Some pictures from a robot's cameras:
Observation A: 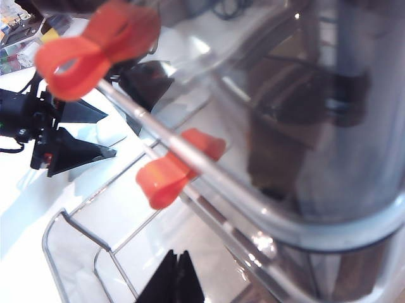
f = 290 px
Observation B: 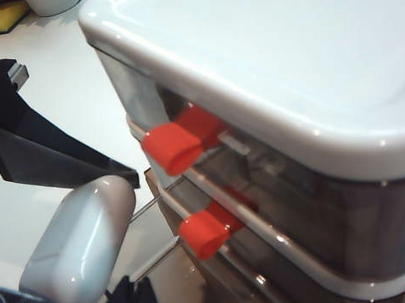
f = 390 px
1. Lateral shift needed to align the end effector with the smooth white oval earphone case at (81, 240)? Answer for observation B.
left: 2.7cm
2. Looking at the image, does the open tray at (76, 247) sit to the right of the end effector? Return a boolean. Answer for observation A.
false
